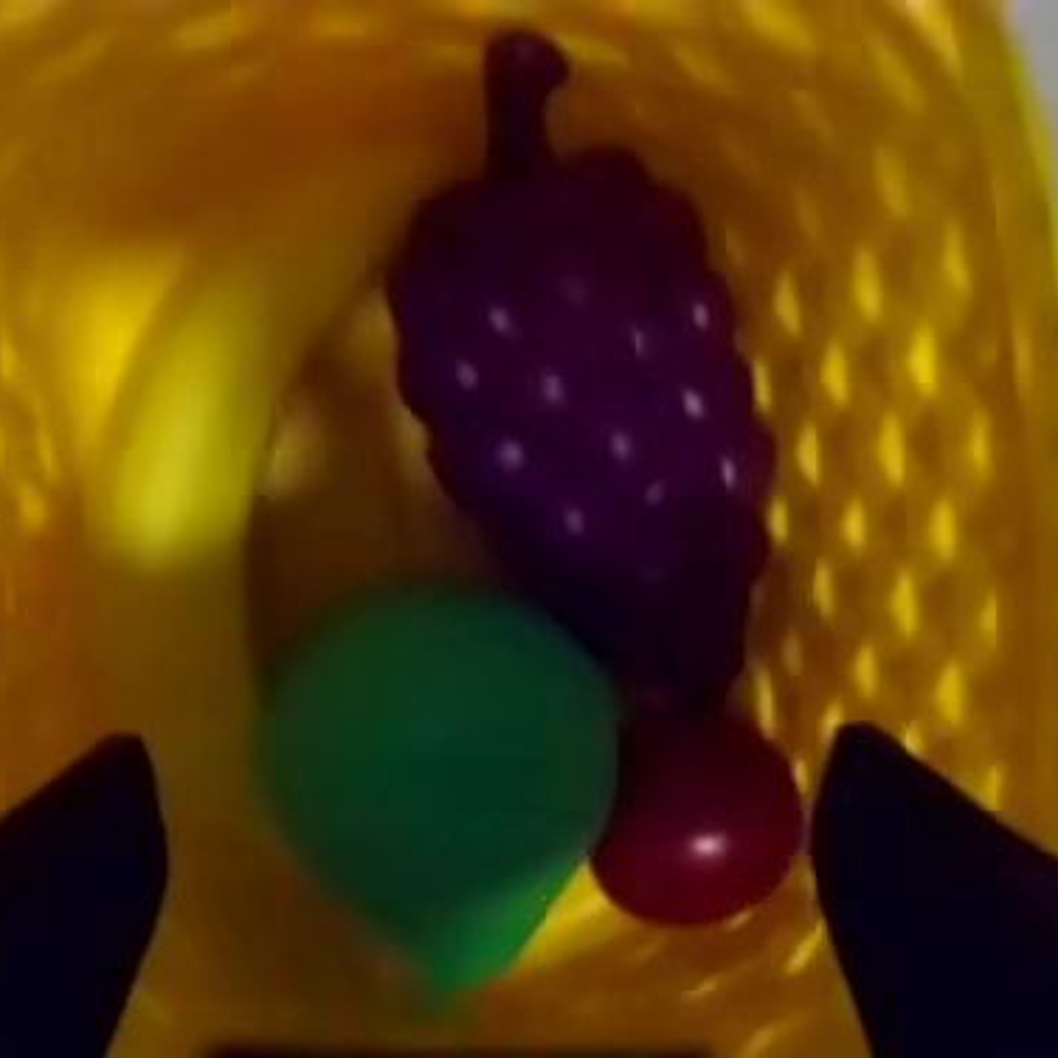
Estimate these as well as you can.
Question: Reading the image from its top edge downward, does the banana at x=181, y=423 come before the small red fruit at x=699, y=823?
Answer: yes

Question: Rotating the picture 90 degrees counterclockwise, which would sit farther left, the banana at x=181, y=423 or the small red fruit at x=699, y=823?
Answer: the banana

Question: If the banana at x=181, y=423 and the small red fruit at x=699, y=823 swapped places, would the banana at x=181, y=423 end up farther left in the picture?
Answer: no

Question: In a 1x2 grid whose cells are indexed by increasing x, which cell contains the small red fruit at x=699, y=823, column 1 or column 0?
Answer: column 1

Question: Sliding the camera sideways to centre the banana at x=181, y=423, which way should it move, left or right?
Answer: left

